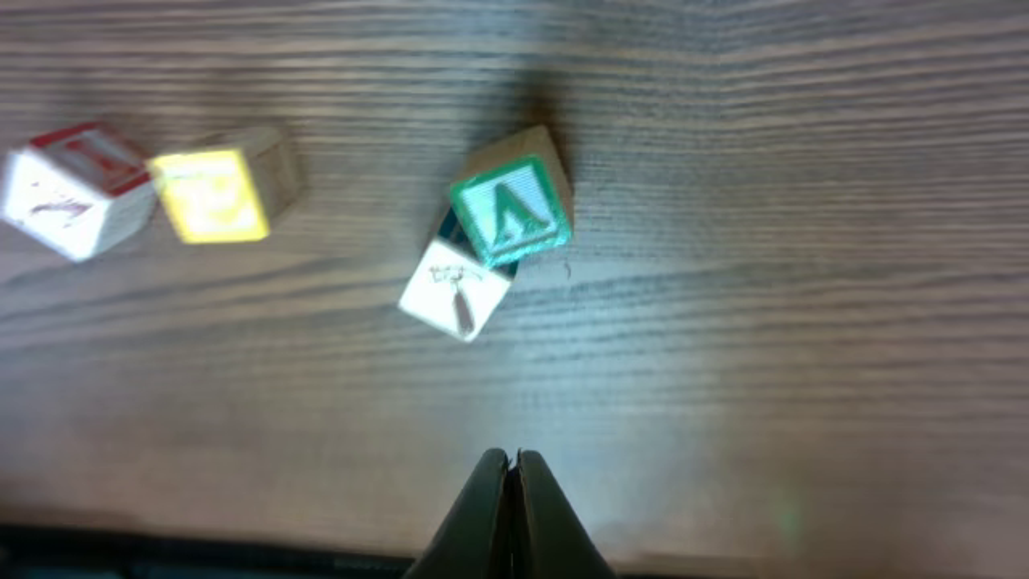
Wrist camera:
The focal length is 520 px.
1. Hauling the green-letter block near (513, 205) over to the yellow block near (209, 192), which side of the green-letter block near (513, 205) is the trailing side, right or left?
right
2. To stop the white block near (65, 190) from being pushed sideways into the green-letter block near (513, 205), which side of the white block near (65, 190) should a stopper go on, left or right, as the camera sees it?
right
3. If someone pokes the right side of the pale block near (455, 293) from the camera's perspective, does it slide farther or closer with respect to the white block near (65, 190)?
closer
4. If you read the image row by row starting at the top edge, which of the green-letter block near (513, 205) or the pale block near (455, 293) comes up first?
the green-letter block
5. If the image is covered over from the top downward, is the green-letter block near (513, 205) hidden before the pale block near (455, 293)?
yes
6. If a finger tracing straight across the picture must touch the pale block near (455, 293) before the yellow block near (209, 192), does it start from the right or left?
right
